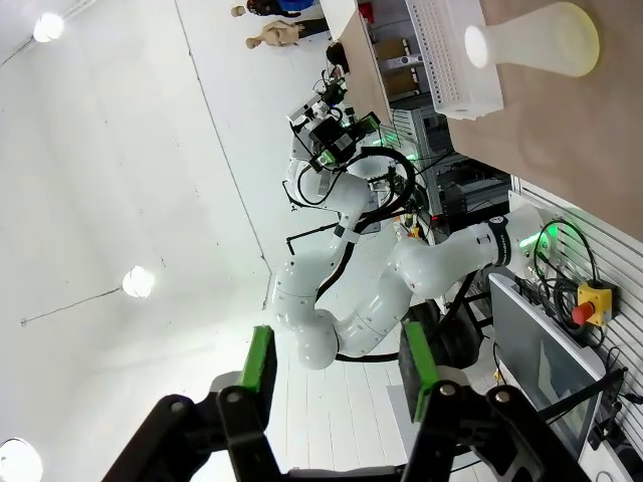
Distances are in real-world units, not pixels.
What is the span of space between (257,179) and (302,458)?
136.16 inches

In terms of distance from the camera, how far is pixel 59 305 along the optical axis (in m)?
3.875

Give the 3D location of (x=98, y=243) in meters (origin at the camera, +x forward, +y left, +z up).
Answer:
(4.785, 3.386, 0.035)

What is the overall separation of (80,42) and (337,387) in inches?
212.22

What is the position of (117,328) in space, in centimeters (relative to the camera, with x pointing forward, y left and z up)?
(470.0, 305.0, -122.8)

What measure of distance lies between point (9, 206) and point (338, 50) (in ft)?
13.725

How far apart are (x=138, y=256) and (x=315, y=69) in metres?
3.643

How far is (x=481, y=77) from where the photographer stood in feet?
1.912

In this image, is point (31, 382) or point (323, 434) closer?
point (323, 434)

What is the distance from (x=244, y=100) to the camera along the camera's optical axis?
170.93 inches

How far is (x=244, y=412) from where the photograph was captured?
9.3 cm

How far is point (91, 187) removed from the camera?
4.464 metres

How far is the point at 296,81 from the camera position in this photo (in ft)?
14.138

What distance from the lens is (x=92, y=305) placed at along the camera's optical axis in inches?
175.75

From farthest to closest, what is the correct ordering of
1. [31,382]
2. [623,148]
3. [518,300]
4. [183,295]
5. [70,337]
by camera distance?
1. [183,295]
2. [70,337]
3. [31,382]
4. [518,300]
5. [623,148]

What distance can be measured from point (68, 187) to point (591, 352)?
5.873m

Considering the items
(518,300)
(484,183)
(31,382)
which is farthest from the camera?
(31,382)

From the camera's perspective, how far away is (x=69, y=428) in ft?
9.623

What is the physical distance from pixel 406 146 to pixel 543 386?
4.959ft

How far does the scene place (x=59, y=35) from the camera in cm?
354.1

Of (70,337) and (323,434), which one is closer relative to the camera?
(323,434)

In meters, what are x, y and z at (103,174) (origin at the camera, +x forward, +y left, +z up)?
(4.431, 3.094, 1.011)

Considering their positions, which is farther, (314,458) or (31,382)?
(31,382)
